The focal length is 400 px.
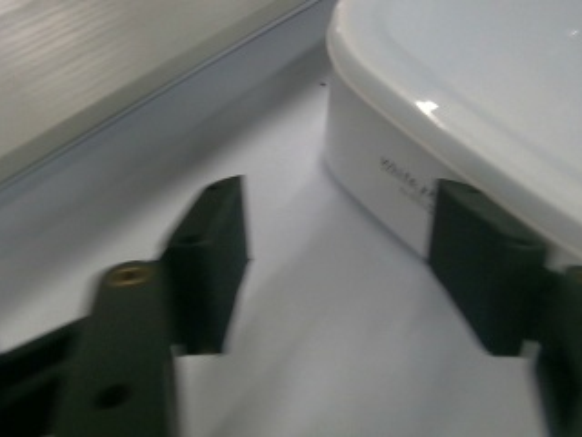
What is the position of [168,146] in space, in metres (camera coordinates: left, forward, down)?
(0.050, 0.165, -0.030)

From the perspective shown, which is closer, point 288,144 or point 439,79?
point 439,79

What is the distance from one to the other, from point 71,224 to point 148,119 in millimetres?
54

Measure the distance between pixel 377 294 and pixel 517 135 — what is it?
0.237ft

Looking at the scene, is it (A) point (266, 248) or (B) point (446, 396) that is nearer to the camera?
(B) point (446, 396)

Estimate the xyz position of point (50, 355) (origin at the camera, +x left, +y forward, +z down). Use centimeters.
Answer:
(4.1, 7.0, 2.4)

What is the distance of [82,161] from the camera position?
16.0cm

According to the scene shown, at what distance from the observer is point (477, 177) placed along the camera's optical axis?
0.09 meters

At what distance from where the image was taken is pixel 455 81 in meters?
0.09

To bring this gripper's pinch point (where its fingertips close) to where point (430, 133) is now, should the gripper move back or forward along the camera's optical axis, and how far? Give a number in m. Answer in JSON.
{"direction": "back", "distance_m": 0.020}

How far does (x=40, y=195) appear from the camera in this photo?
0.15m

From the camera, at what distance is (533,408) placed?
0.402 ft

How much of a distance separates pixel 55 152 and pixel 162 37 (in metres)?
0.07

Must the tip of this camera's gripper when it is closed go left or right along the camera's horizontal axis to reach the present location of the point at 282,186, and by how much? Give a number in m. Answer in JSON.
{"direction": "left", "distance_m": 0.019}

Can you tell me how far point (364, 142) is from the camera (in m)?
0.12

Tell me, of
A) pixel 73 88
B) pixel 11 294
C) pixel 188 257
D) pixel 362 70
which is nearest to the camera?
pixel 188 257

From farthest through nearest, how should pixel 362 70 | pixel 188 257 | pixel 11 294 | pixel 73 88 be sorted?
pixel 73 88
pixel 11 294
pixel 362 70
pixel 188 257

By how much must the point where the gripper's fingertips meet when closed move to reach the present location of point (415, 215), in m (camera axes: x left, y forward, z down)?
(-0.022, 0.008, -0.003)

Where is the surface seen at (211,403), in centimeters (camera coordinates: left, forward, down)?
(2.4, 12.1, 5.6)

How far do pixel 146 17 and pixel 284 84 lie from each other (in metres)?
0.07

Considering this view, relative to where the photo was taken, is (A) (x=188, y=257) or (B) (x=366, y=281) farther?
(B) (x=366, y=281)

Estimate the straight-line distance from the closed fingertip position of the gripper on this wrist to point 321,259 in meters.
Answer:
0.04

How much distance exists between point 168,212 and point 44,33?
0.321ft

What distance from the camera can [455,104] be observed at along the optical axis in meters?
0.09

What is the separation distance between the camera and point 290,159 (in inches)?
6.48

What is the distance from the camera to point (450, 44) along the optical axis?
99 millimetres

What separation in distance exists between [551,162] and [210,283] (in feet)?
0.26
